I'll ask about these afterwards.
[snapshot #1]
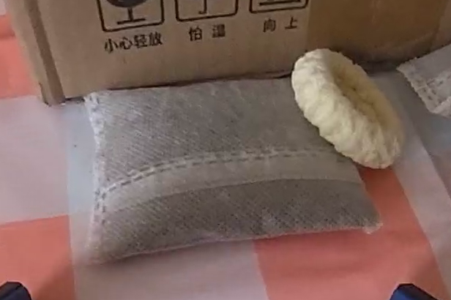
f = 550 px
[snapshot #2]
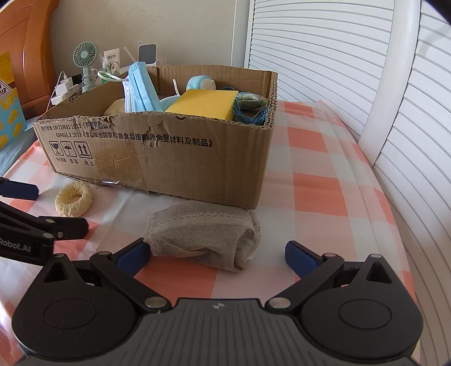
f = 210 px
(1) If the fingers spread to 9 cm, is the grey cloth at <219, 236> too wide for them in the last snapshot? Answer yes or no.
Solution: no
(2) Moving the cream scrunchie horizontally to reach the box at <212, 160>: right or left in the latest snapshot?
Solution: right
